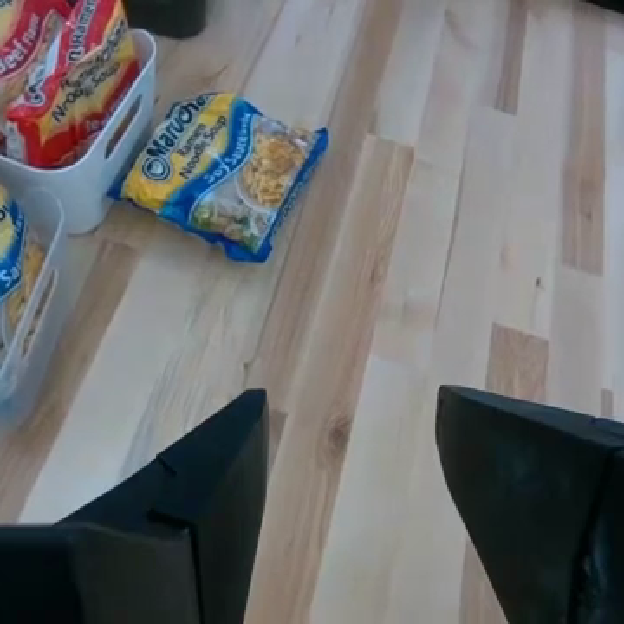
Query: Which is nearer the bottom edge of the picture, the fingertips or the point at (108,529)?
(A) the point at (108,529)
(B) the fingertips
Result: (A)
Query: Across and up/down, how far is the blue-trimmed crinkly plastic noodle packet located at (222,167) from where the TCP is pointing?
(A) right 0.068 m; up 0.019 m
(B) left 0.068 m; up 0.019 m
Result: (B)
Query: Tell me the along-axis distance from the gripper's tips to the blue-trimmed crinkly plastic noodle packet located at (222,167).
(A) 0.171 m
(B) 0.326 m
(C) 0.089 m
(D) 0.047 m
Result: (B)
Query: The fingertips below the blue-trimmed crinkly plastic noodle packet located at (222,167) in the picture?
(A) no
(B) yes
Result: (B)
